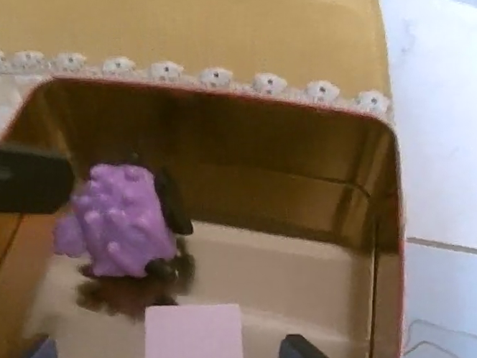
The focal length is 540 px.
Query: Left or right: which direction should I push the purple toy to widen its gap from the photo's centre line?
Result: Left.
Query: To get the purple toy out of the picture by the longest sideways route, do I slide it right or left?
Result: Right.
